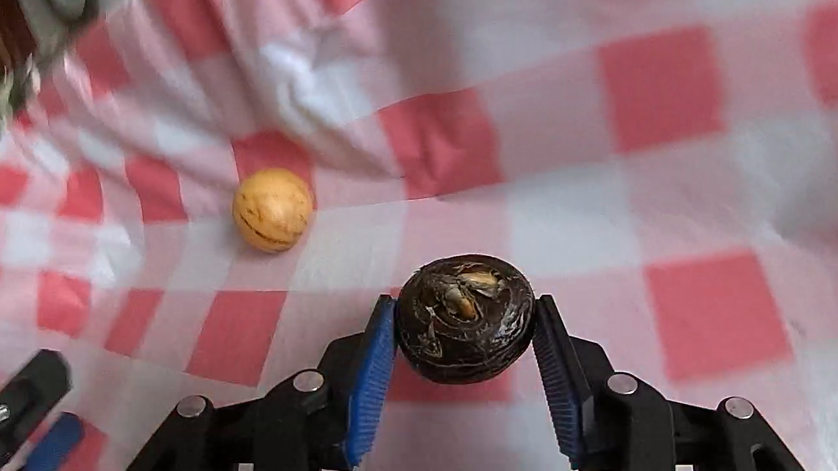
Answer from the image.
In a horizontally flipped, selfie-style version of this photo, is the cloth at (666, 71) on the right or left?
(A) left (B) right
A
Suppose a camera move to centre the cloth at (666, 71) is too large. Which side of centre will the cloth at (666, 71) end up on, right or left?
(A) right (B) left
B
